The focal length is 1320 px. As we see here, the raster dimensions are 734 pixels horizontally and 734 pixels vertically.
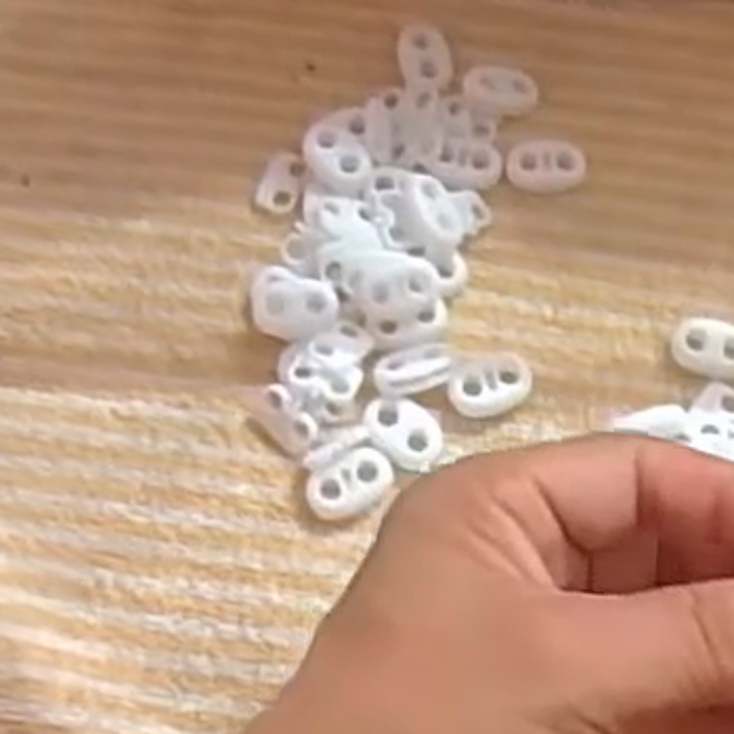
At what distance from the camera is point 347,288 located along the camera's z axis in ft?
1.15

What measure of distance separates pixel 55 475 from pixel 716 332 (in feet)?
0.58

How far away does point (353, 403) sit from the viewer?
34.5 cm

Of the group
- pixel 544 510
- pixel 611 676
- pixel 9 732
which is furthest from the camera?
pixel 9 732

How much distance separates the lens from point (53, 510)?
34.2cm

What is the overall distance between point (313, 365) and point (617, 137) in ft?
0.37

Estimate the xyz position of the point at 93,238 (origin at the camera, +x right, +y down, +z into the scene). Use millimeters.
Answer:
(-76, -36, 369)

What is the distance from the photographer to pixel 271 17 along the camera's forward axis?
0.39m

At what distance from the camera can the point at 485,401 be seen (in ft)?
1.13

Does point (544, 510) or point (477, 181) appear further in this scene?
point (477, 181)

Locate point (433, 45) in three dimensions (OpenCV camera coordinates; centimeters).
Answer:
(1.9, -9.5, 38.1)

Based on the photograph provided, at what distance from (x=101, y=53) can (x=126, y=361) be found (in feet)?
0.32

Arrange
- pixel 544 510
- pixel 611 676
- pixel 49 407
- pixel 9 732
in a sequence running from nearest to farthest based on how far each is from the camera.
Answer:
pixel 611 676 → pixel 544 510 → pixel 9 732 → pixel 49 407

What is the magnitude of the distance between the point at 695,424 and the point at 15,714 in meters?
0.18

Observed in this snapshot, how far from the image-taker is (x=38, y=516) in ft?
1.12

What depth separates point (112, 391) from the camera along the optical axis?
0.35 meters

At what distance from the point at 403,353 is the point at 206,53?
11.4 centimetres

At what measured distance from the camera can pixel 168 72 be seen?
1.262 feet

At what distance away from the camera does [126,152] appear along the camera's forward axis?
37.8 cm

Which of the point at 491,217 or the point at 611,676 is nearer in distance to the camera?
the point at 611,676

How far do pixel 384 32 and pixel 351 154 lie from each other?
49mm

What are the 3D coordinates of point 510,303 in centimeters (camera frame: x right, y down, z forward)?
(3.9, -1.8, 35.8)

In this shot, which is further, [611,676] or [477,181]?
[477,181]
